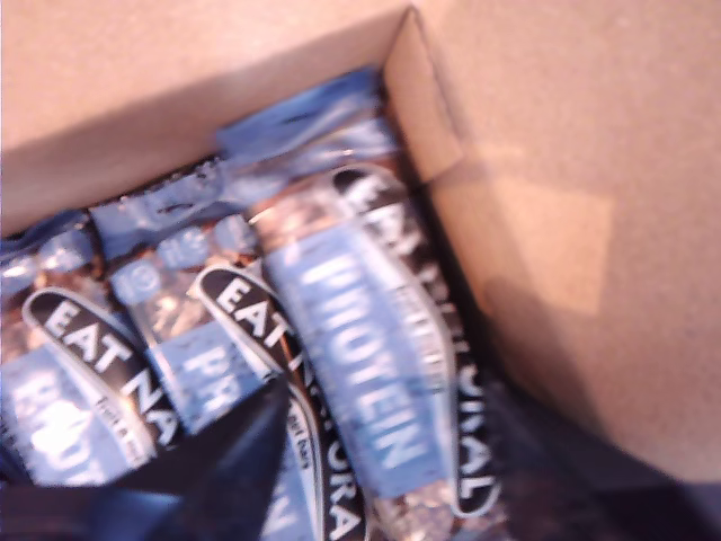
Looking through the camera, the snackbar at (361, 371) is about 0.12 metres away.
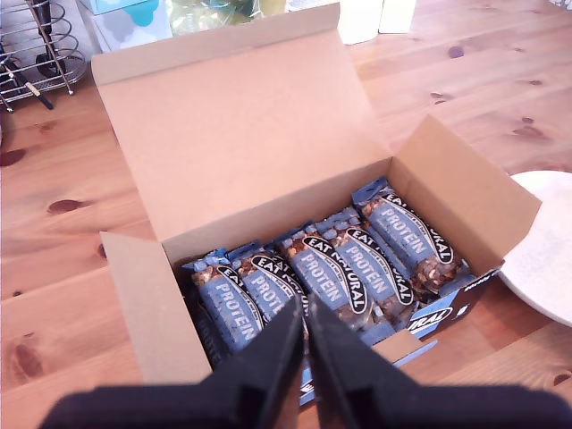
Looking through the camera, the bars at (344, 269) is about 0.33 metres away.
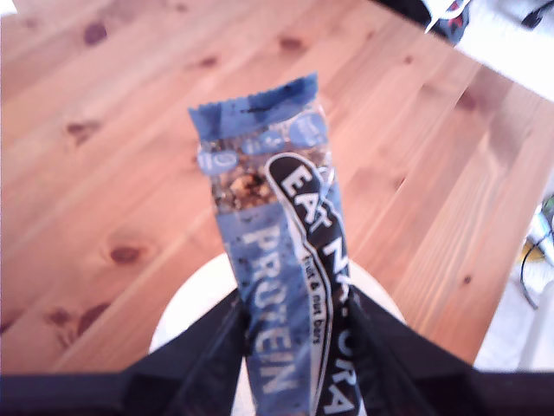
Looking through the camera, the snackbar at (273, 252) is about 0.11 metres away.
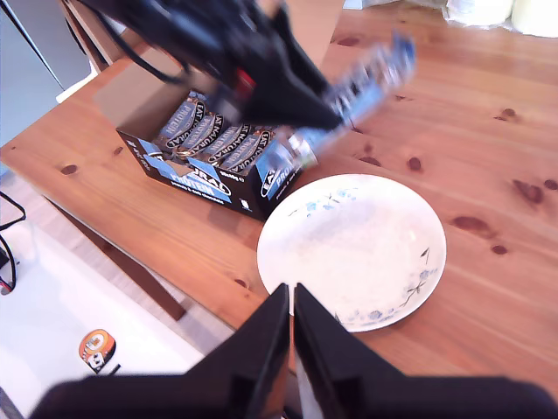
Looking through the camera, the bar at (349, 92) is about 0.29 metres away.
